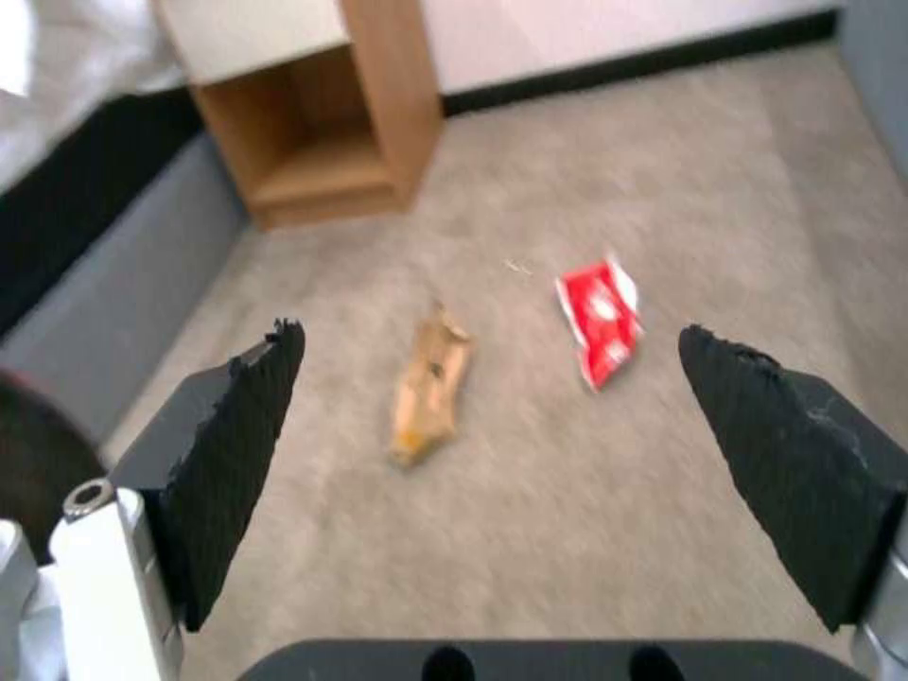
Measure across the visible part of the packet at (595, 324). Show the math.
True size: about 9.3 cm
Edge pixels: (573, 332), (637, 311)
Size in pixels = sqrt((637 - 573)^2 + (332 - 311)^2) = 67 px
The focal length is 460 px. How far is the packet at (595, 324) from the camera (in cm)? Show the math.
Depth = focal length * true size / size in pixels = 460 * 9.3 / 67 = 63.9 cm
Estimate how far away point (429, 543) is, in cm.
54.0
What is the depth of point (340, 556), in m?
0.560
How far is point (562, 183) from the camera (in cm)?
88.5
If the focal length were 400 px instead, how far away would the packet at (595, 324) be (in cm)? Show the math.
Depth = focal length * true size / size in pixels = 400 * 9.3 / 67 = 55.5 cm
